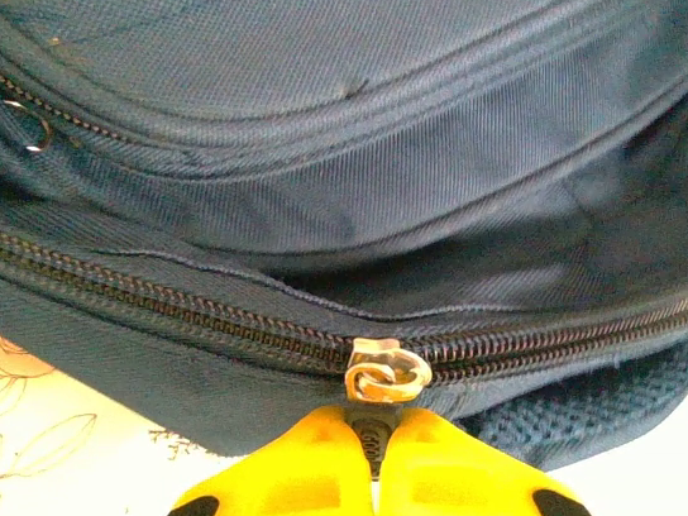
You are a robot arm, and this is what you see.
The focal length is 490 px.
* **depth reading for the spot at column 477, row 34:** 11.4 centimeters
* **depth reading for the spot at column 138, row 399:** 11.3 centimeters
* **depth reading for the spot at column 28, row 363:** 12.5 centimeters
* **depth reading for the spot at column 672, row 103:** 14.2 centimeters
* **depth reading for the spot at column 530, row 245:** 13.1 centimeters
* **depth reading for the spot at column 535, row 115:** 12.8 centimeters
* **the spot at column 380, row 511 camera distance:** 6.1 centimeters
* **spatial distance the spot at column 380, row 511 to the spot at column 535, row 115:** 10.7 centimeters
